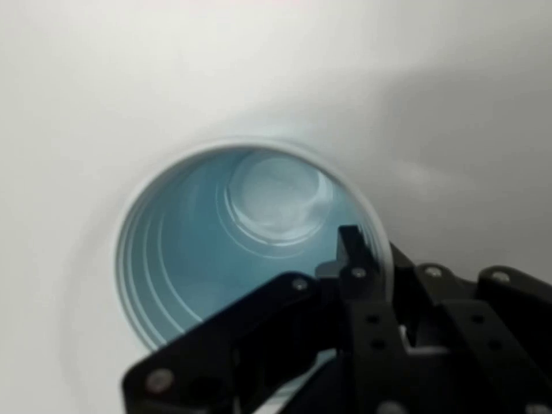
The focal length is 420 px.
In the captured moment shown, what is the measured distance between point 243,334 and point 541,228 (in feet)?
0.770

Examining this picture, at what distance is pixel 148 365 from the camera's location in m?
0.090

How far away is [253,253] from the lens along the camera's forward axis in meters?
0.243

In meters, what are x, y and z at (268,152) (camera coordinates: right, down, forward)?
(-0.004, -0.030, 0.234)

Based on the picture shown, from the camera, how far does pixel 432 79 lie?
0.765ft

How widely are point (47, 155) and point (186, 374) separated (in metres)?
0.210

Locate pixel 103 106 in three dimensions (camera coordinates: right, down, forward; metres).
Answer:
(-0.098, -0.057, 0.241)

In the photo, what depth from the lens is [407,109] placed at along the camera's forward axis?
23.8cm

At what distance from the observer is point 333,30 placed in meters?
0.227

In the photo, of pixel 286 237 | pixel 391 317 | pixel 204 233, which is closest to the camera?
pixel 391 317

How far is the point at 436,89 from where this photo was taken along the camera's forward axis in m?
0.235

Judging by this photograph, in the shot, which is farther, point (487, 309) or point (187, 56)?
point (187, 56)

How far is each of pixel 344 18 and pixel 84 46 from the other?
0.141 m

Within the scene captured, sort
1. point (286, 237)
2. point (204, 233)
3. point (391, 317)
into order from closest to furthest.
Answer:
point (391, 317) < point (204, 233) < point (286, 237)

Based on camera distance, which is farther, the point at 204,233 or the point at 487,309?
the point at 204,233

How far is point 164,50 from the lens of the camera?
0.760 ft

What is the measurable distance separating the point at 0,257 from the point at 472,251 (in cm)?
29.7

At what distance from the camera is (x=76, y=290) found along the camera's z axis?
27.6cm

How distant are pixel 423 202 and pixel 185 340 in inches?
7.71

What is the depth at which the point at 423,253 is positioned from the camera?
0.868 ft

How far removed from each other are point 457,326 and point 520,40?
199 mm

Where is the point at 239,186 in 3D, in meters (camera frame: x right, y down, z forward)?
(-0.021, -0.012, 0.242)
